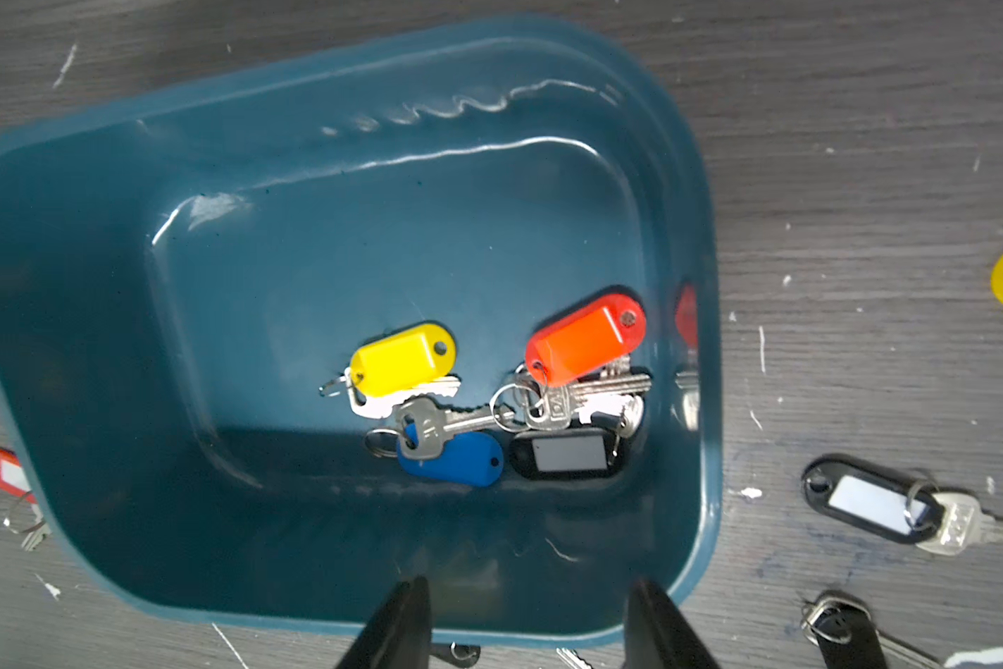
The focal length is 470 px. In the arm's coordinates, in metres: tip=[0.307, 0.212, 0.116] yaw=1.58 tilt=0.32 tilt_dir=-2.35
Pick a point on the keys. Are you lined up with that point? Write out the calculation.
Keys: pixel (549, 406)
Going straight down, the gripper lands at: (600, 407)
Error right in the image: about -0.020 m
Error up in the image: about -0.001 m
Image right, in the arm's axes = (cos(yaw), sin(yaw)) = (cos(1.58), sin(1.58)) = (-0.009, 1.000)
Image up, in the arm's axes = (-sin(yaw), cos(yaw)) = (-1.000, -0.009)
Move = error right * image right + error up * image up = -0.020 * (-0.009, 1.000) + (-0.001) * (-1.000, -0.009) = (0.001, -0.020) m
New position = tip + move = (0.307, 0.212) + (0.001, -0.020) = (0.308, 0.192) m
Length of the move = sqrt(0.001^2 + (-0.020)^2) = 0.02002 m
Lined up (within 0.02 m)? 0.02002 >= 0.02, so no
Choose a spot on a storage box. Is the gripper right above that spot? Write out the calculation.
Storage box: pixel (66, 345)
Going straight down, the gripper lands at: (600, 407)
Error right in the image: about -0.189 m
Error up in the image: about 0.025 m
Image right, in the arm's axes = (cos(yaw), sin(yaw)) = (cos(1.58), sin(1.58)) = (-0.009, 1.000)
Image up, in the arm's axes = (-sin(yaw), cos(yaw)) = (-1.000, -0.009)
Move = error right * image right + error up * image up = -0.189 * (-0.009, 1.000) + 0.025 * (-1.000, -0.009) = (-0.023, -0.189) m
New position = tip + move = (0.307, 0.212) + (-0.023, -0.189) = (0.284, 0.023) m
Length of the move = sqrt((-0.023)^2 + (-0.189)^2) = 0.190 m
Lined up (within 0.02 m)? 0.190 >= 0.02, so no
